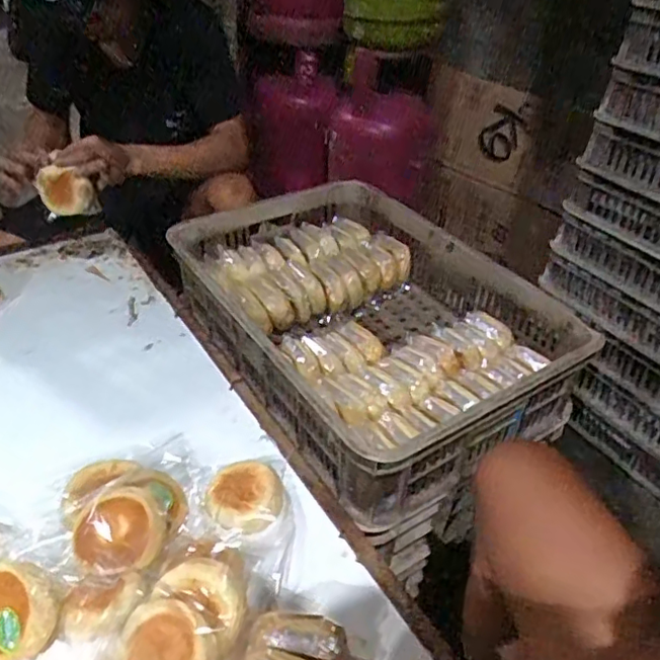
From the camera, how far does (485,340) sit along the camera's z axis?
886mm

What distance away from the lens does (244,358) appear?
2.958ft

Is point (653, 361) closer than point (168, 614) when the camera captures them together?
No

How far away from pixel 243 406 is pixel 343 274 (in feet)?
0.996

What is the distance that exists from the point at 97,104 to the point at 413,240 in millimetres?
810

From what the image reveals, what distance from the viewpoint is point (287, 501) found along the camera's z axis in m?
0.720

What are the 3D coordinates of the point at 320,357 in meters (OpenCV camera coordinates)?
(-0.014, 0.040, 0.848)

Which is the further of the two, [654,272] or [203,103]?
[203,103]

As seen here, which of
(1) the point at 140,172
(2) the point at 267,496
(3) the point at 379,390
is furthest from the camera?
(1) the point at 140,172

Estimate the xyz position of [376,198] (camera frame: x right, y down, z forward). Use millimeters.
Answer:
(87, -249, 1124)

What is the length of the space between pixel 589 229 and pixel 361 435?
26.14 inches

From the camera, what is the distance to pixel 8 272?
112.9 centimetres

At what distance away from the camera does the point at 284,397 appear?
828 mm

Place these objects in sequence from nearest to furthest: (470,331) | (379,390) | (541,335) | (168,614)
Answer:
(168,614)
(379,390)
(470,331)
(541,335)

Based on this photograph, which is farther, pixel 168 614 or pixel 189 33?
pixel 189 33

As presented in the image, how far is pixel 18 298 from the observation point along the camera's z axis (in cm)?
107.0

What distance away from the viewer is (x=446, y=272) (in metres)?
1.027

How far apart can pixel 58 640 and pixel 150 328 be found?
529 mm

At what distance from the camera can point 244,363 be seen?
35.44 inches

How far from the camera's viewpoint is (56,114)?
1399 mm

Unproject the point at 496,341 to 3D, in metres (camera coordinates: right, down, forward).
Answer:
(0.249, 0.017, 0.887)

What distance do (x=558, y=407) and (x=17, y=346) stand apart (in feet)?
2.788

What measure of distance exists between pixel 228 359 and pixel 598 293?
0.693 m
